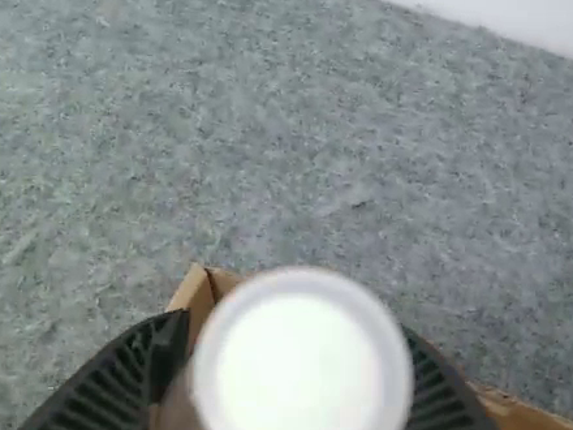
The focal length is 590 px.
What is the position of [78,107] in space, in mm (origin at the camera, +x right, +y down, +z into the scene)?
(-99, -51, 278)

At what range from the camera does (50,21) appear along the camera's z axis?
1.021 ft

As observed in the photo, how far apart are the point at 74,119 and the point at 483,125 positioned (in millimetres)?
201

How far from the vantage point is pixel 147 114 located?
0.283 meters

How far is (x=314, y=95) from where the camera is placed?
0.983 ft

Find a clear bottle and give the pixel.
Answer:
[297, 390]

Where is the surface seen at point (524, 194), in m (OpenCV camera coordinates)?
(0.113, -0.010, 0.284)

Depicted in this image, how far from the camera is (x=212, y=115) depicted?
28.9 cm

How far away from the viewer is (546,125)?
0.306 m

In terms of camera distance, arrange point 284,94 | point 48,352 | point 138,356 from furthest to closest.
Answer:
point 284,94 > point 48,352 > point 138,356

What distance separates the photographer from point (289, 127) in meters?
0.289

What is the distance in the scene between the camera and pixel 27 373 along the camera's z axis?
0.213m

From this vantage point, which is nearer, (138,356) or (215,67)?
(138,356)

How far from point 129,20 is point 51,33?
41 millimetres

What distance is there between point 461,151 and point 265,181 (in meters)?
0.099

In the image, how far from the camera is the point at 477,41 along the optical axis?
325mm

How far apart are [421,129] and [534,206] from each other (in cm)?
6.4

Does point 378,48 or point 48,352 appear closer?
point 48,352
